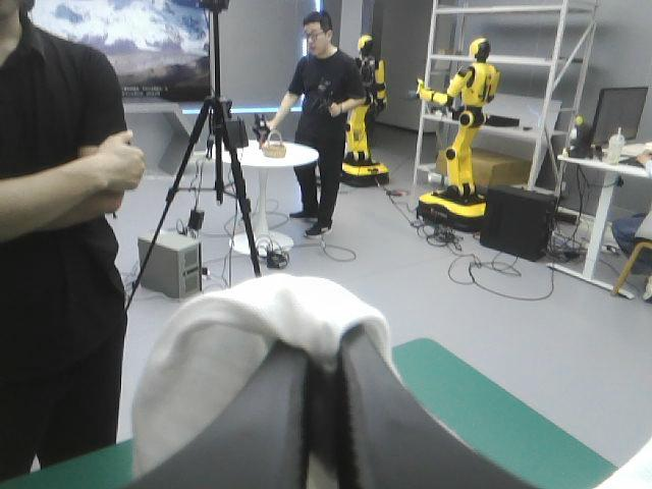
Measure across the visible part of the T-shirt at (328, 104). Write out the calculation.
Actual span ~ 47.8 cm
Edge pixels: (321, 59), (335, 138)
Span in pixels = sqrt((335 - 321)**2 + (138 - 59)**2) = 80 px
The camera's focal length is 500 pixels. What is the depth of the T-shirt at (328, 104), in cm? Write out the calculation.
Depth = focal length * actual span / span in pixels = 500 * 47.8 / 80 = 298.8 cm
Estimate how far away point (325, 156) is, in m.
3.20
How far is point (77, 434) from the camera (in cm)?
97.6
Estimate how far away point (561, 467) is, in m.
0.81
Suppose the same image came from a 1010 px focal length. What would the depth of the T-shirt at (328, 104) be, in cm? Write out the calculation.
Depth = focal length * actual span / span in pixels = 1010 * 47.8 / 80 = 603.5 cm
